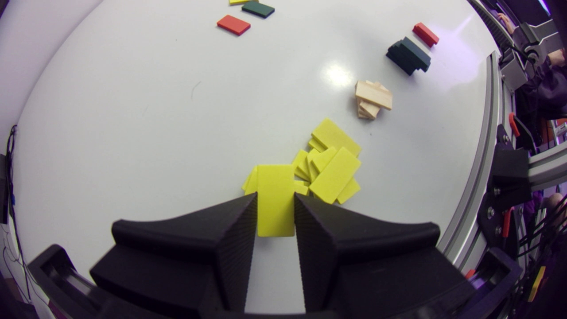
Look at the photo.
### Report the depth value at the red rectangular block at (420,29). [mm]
roughly 214 millimetres

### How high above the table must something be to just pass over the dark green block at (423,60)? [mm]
roughly 34 millimetres

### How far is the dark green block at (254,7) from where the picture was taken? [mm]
roughly 225 millimetres

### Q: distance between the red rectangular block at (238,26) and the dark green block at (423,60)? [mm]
roughly 226 millimetres

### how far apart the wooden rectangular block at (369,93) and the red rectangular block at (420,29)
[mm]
roughly 193 millimetres

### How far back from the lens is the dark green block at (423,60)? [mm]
roughly 169 millimetres

